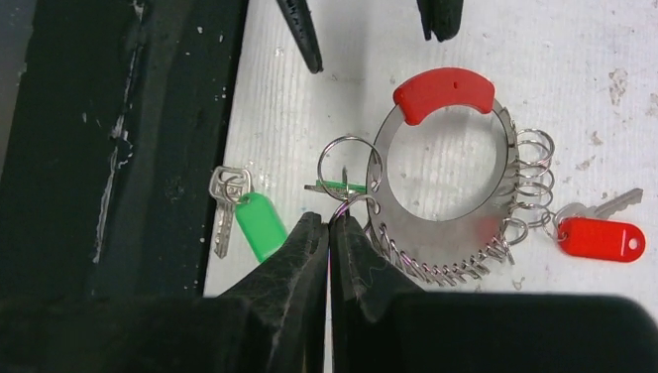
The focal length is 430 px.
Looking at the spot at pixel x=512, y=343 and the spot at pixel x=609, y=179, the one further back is the spot at pixel x=609, y=179.
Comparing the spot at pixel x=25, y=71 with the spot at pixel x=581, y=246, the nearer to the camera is the spot at pixel x=581, y=246.
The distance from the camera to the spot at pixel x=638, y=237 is 23.6 cm.
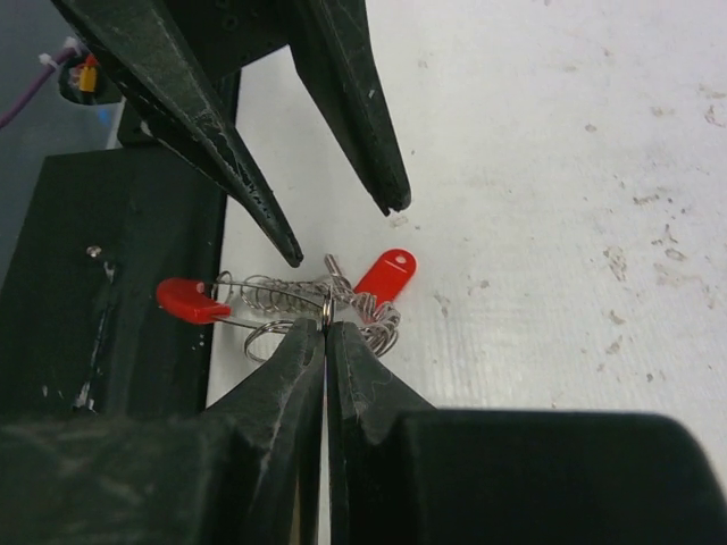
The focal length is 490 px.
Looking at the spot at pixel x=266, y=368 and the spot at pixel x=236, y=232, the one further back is the spot at pixel x=236, y=232.
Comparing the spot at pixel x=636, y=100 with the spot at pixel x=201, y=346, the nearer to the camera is the spot at pixel x=201, y=346.
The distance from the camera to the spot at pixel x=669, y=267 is 27.7 cm.
